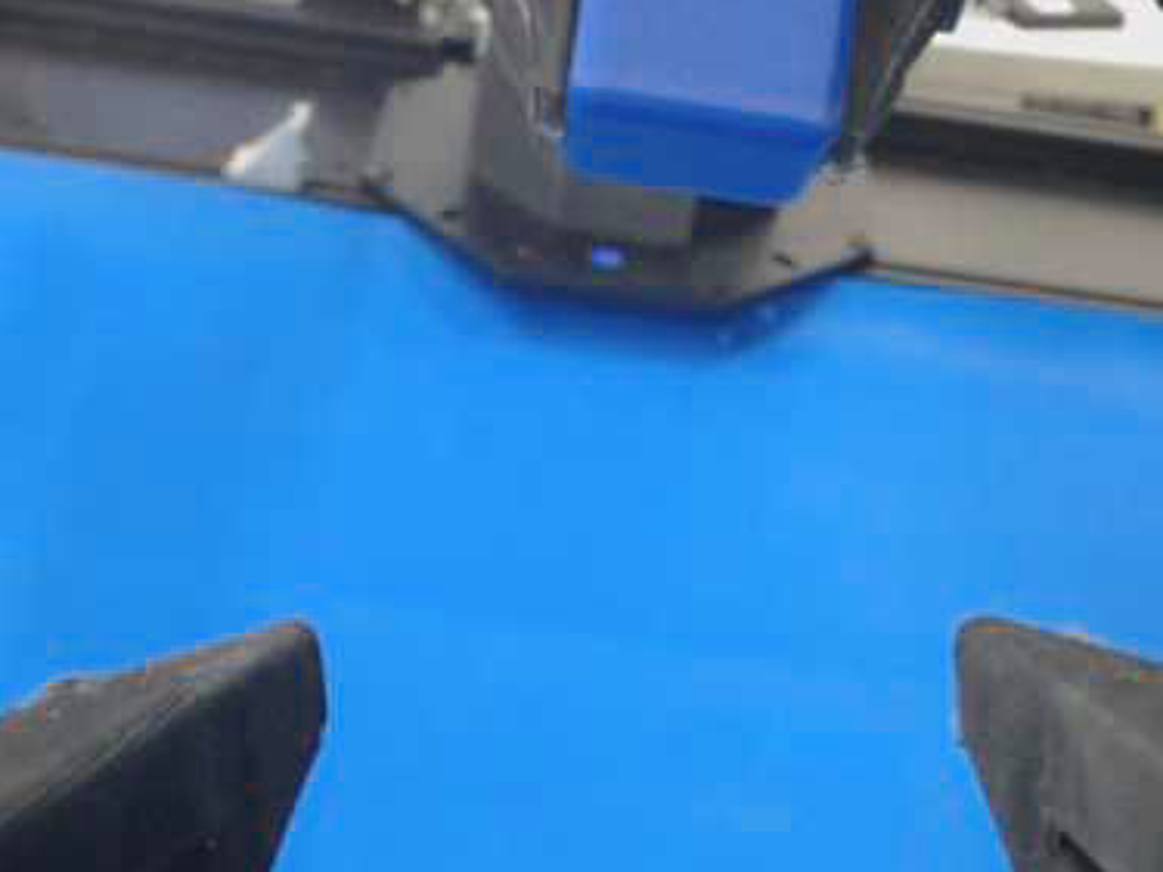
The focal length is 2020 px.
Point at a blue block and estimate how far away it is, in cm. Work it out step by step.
Pixel: (708, 76)
Endpoints: (581, 17), (848, 56)
Span in the image = √((848 - 581)² + (56 - 17)²) = 270 px
True span ≈ 4.1 cm
Depth = focal length × true span / span in the image = 2020 × 4.1 / 270 = 30.7 cm
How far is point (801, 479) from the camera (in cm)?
67.2
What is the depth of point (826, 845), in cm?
53.8
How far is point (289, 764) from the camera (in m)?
0.15
